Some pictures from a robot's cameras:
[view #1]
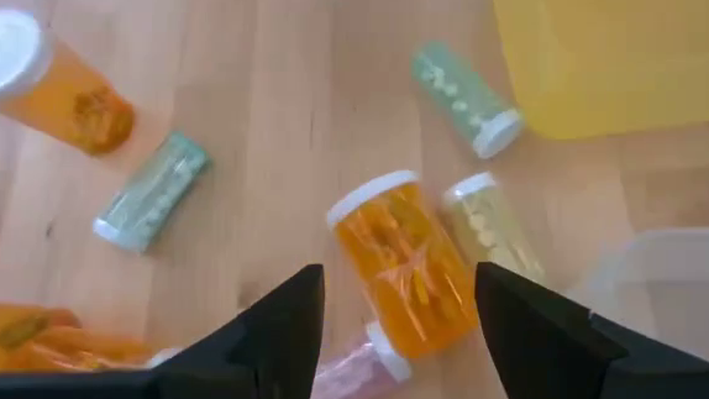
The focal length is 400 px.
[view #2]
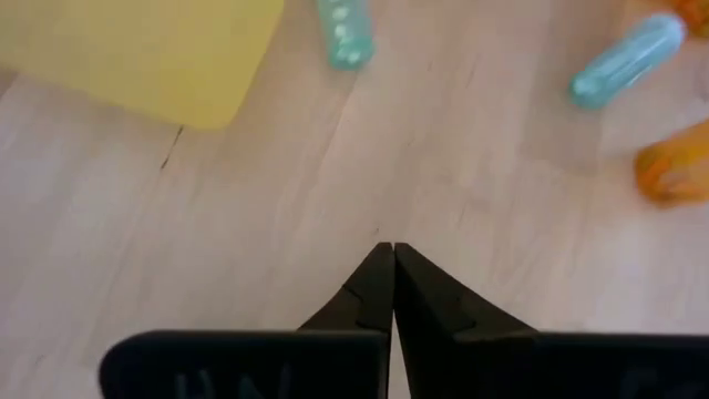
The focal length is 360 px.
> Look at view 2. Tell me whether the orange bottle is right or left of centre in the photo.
Right
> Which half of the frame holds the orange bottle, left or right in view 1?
Left
